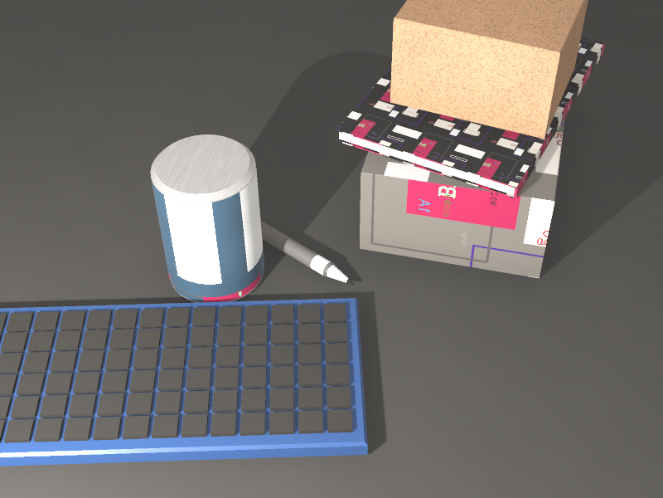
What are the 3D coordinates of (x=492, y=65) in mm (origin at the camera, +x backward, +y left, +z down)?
(-688, -117, -133)

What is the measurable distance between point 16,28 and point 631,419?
0.73m

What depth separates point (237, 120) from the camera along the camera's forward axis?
88.4 cm

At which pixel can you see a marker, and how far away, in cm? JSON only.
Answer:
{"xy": [302, 254], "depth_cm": 74.0}

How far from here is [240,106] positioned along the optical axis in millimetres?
899

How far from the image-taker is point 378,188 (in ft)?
2.33

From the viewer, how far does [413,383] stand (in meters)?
0.66

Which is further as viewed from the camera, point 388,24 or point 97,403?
point 388,24

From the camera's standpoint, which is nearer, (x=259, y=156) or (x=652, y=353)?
(x=652, y=353)

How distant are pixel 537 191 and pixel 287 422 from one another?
0.806 ft

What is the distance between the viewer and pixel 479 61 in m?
0.69

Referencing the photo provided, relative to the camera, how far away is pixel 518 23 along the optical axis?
68.8cm

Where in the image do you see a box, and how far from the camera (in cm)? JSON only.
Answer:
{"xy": [486, 59], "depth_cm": 68.7}

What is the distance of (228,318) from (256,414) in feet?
0.29

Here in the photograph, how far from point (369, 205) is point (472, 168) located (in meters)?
0.09

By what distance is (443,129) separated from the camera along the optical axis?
28.48 inches

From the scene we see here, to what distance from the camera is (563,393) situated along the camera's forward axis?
0.66 metres

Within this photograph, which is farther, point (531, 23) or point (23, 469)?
point (531, 23)

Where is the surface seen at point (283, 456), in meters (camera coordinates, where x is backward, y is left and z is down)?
(-0.617, 0.032, 0.135)
